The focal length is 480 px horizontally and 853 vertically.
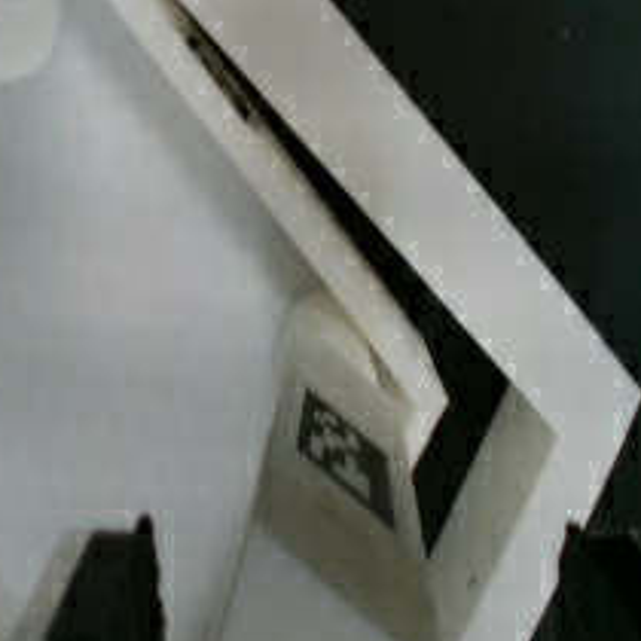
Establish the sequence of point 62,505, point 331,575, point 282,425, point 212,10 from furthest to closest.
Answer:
point 62,505 → point 212,10 → point 282,425 → point 331,575

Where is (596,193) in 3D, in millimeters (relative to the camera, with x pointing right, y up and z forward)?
(95, 24, 164)

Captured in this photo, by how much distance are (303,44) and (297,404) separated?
2.15 inches

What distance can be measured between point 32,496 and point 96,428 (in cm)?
2.7

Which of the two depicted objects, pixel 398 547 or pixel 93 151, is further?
pixel 93 151

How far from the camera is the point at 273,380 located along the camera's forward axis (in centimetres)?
16.5

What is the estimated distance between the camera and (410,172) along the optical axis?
13.0 cm

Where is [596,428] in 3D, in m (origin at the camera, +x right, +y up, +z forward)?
(0.085, -0.019, 0.149)

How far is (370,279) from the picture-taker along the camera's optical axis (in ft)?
0.457

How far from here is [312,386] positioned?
110mm

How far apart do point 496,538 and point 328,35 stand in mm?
104

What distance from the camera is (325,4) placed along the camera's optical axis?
121 mm

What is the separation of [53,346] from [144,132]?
0.051m

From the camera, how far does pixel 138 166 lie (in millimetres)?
150

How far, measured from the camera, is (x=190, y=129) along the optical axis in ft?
0.490

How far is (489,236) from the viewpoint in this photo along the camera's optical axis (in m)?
0.135

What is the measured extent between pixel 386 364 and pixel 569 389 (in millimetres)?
56

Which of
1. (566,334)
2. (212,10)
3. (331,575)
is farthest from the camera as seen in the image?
(566,334)

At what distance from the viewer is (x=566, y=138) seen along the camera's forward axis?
160 mm

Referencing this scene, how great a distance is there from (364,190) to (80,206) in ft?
0.292

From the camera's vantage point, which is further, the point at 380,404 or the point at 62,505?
the point at 62,505

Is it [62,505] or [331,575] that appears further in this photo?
[62,505]

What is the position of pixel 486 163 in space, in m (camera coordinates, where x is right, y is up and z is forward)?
(0.055, 0.029, 0.160)
